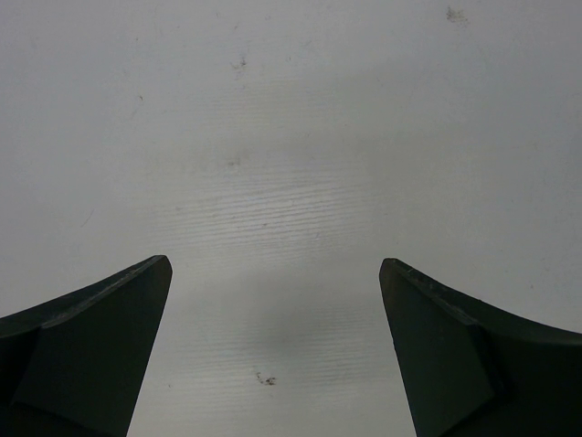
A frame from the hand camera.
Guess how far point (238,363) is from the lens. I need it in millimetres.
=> 293 mm
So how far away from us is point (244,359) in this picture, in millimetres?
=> 293 mm
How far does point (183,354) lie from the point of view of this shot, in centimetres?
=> 29.5 cm
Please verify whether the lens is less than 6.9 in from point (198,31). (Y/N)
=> N
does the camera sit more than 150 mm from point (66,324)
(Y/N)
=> N
